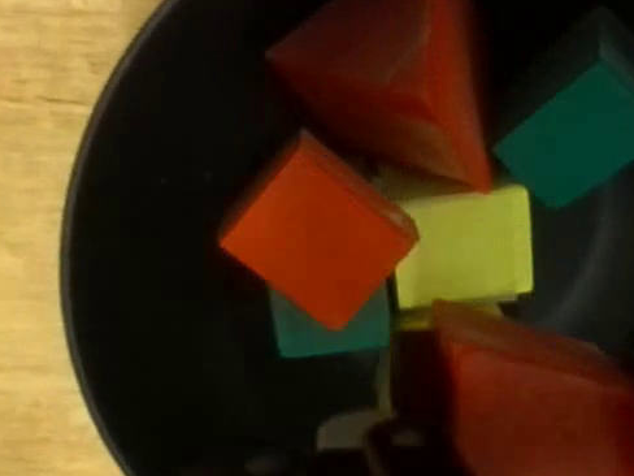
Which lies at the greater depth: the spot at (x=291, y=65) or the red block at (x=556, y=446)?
the spot at (x=291, y=65)
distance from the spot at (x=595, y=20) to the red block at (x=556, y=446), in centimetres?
Looks like 11.1 cm.
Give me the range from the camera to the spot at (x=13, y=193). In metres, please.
Looks like 0.252 m.
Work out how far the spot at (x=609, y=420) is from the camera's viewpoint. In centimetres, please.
Depth: 15.2 cm.
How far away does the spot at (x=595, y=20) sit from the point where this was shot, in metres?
Somewhere near 0.220 m.
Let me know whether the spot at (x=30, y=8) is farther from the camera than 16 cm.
Yes.
